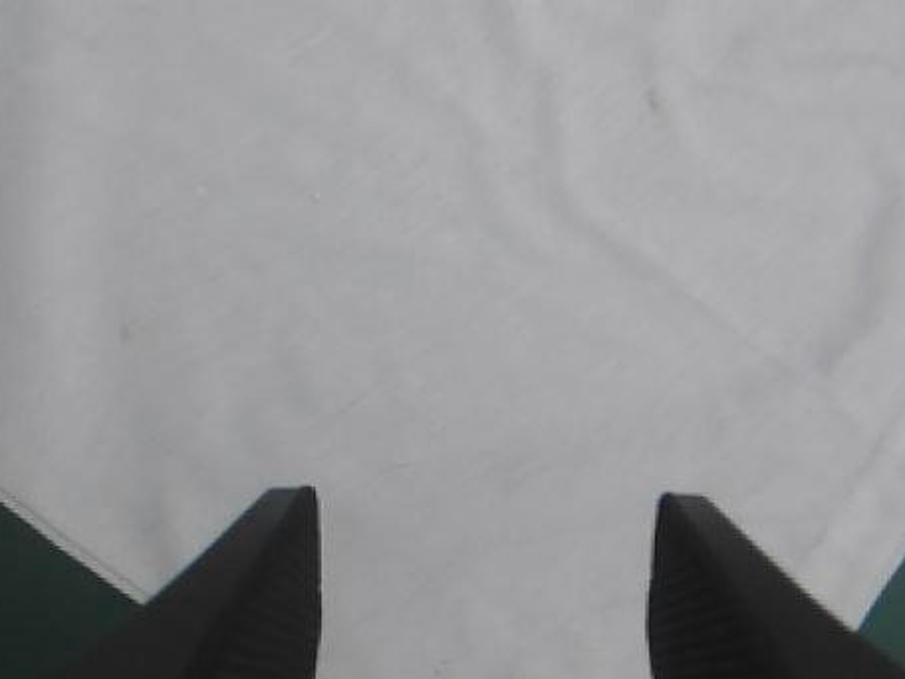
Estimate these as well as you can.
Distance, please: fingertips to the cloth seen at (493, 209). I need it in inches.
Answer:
6.8 in
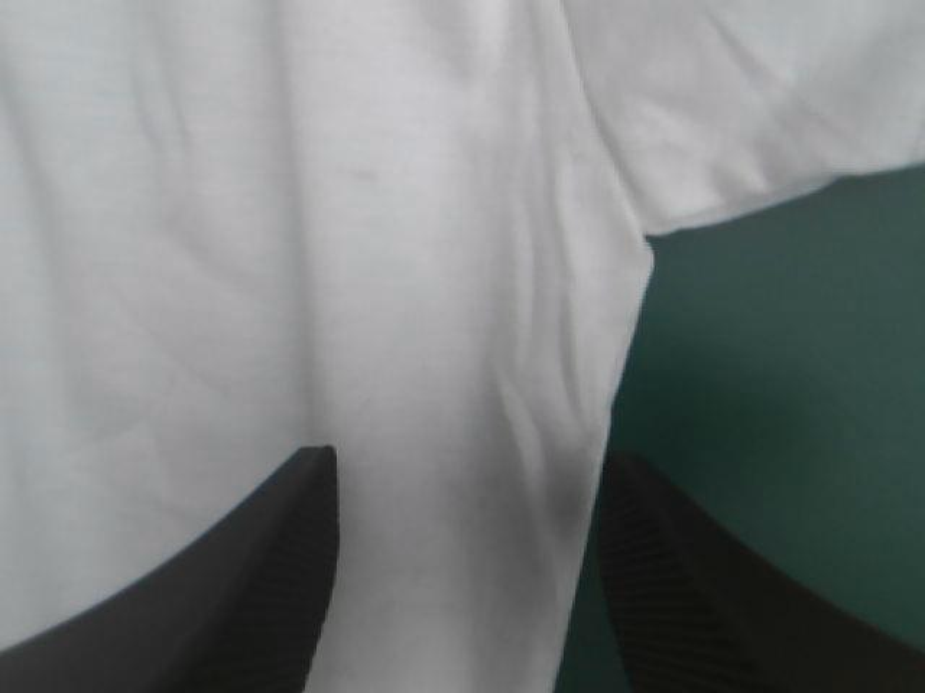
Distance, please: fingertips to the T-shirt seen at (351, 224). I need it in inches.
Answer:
2.3 in
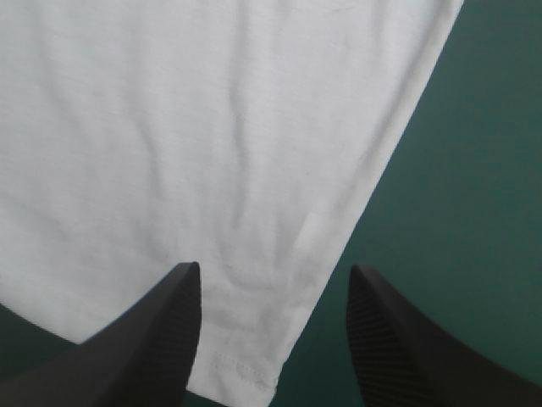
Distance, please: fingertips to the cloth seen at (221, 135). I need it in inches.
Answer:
4.0 in
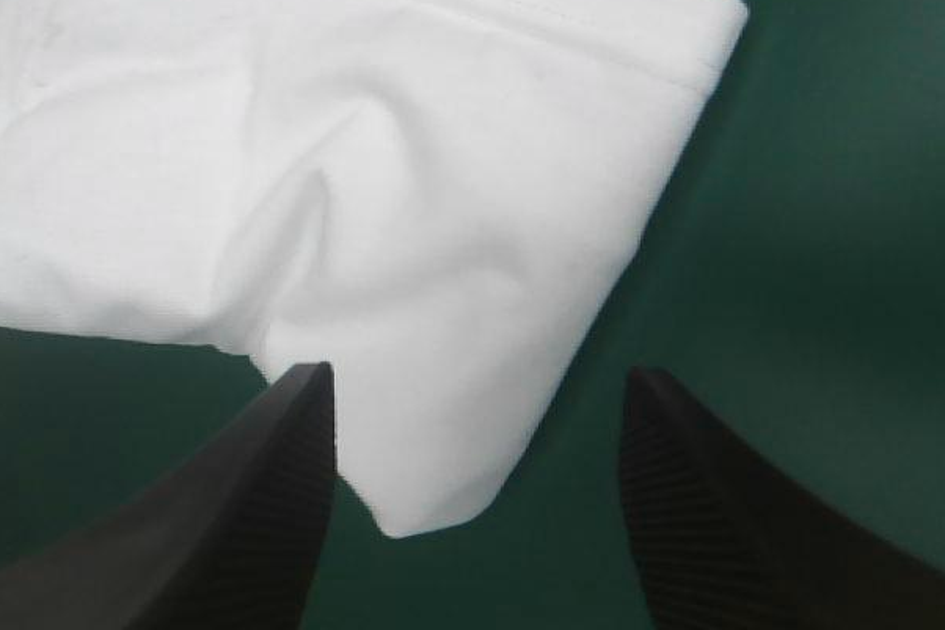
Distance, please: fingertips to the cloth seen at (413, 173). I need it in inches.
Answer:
4.5 in
